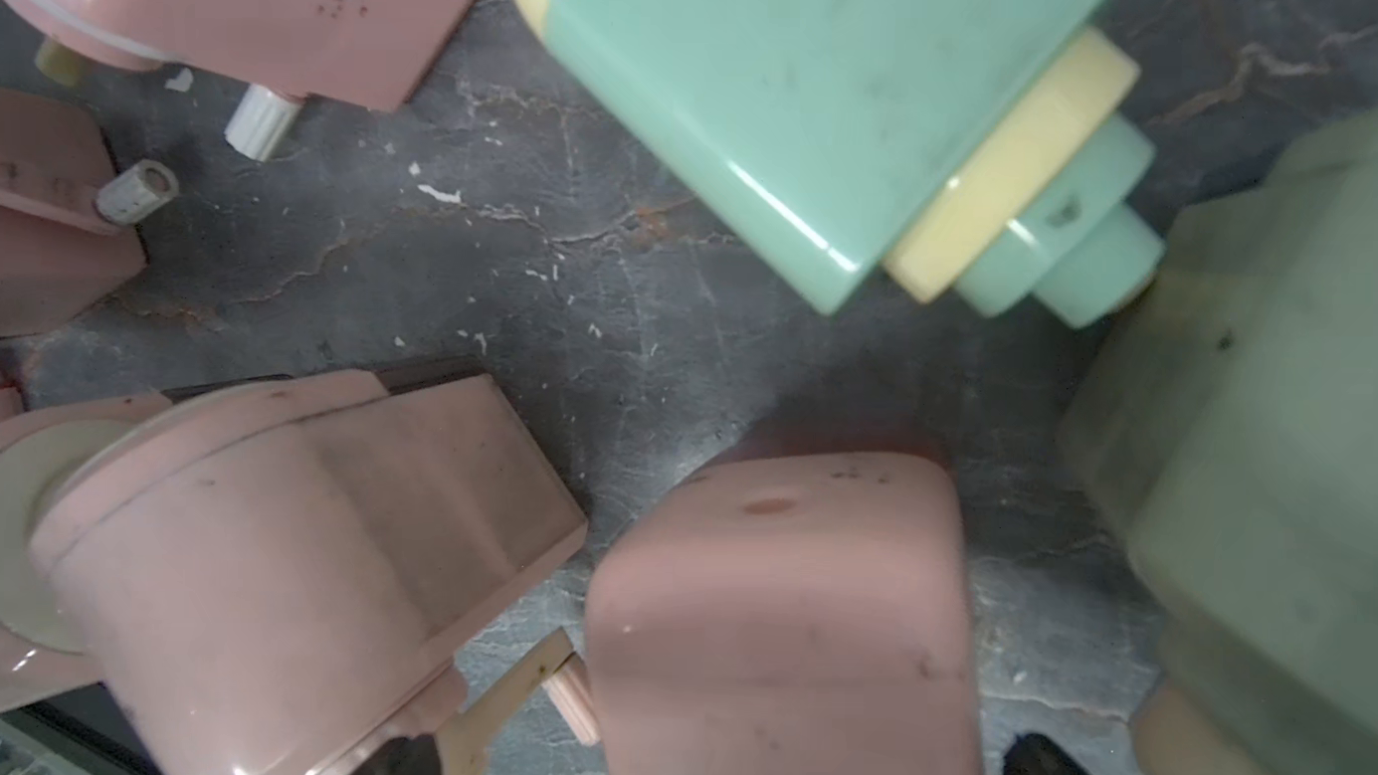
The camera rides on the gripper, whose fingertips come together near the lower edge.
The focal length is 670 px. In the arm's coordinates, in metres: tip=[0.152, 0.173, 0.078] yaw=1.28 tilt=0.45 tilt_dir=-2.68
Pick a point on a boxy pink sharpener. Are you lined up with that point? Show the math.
Boxy pink sharpener: pixel (786, 675)
Spot straight below the gripper: (720, 770)
Offset right in the image ≈ 0.010 m
Offset up in the image ≈ 0.019 m
Image right, in the arm's axes = (cos(yaw), sin(yaw)) = (cos(1.28), sin(1.28)) = (0.287, 0.958)
Image up, in the arm's axes = (-sin(yaw), cos(yaw)) = (-0.958, 0.287)
Move = offset right * image right + offset up * image up = 0.010 * (0.287, 0.958) + 0.019 * (-0.958, 0.287) = (-0.015, 0.015) m
New position = tip + move = (0.152, 0.173) + (-0.015, 0.015) = (0.137, 0.188) m
Distance to move = sqrt((-0.015)^2 + 0.015^2) = 0.021 m
Lined up (within 0.02 m)? 0.021 >= 0.02, so no
